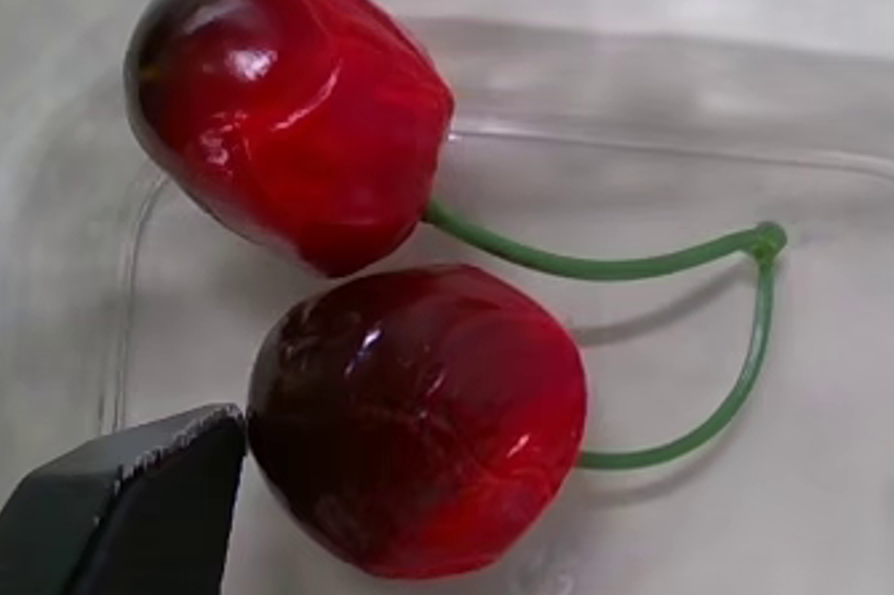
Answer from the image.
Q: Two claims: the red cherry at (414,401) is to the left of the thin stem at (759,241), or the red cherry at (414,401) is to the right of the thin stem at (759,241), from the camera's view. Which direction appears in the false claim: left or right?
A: right
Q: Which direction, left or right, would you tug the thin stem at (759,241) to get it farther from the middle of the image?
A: right
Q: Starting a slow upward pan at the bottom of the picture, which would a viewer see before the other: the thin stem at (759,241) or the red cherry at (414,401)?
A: the red cherry
